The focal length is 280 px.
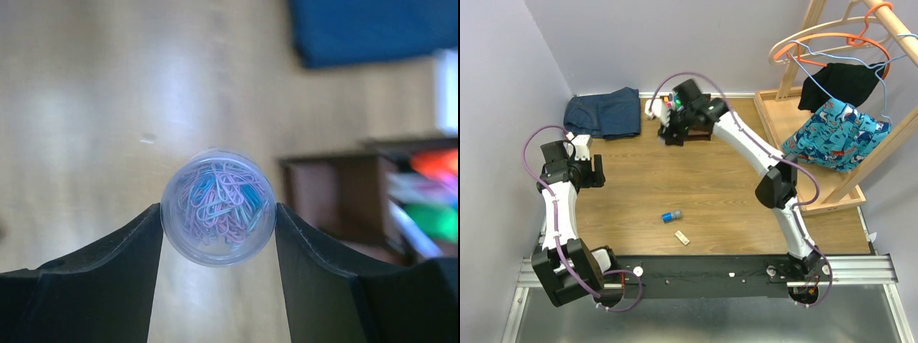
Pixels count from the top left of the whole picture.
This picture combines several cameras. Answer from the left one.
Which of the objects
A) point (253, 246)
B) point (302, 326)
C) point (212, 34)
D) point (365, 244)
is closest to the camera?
point (302, 326)

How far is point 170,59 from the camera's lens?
0.314 m

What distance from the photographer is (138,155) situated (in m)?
0.310

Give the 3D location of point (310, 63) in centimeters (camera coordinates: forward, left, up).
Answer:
(32.5, -9.2, 12.7)

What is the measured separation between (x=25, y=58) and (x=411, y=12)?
0.433 m

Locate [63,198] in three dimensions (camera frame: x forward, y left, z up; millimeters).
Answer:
(294, 177, -27)

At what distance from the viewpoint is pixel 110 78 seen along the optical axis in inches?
11.82

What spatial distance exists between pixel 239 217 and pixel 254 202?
0.039ft

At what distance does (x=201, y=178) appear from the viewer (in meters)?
0.145

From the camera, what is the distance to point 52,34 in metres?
0.286

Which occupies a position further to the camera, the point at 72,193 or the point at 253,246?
the point at 72,193

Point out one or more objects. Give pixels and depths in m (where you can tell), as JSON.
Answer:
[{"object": "small clear round tub", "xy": [217, 187]}, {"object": "dark brown organiser", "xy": [330, 193], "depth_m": 0.309}]

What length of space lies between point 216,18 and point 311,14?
10.8 centimetres

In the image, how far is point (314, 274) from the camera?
71mm

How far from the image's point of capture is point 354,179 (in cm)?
26.6

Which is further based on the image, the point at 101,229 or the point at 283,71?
the point at 283,71

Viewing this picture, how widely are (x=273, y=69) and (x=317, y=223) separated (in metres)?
0.190

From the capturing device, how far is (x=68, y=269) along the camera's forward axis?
6.9 cm
